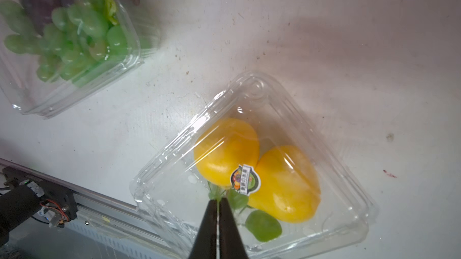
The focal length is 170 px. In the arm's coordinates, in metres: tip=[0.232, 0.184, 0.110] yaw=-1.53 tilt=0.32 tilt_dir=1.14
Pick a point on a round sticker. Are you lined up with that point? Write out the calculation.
Round sticker: at (245, 179)
Where the gripper would land: (237, 159)
Error right in the image ~ 0.008 m
Error up in the image ~ -0.012 m
Image right, in the arm's axes = (cos(yaw), sin(yaw)) = (cos(-1.53), sin(-1.53)) = (0.041, -0.999)
Image up, in the arm's axes = (-sin(yaw), cos(yaw)) = (0.999, 0.041)
Move = error right * image right + error up * image up = 0.008 * (0.041, -0.999) + (-0.012) * (0.999, 0.041) = (-0.012, -0.008) m
Goal = tip + move = (0.232, 0.184) + (-0.012, -0.008) = (0.220, 0.176) m
Length of the move = sqrt((-0.012)**2 + (-0.008)**2) = 0.014 m
Lined up (within 0.02 m)? 0.014 < 0.02, so yes
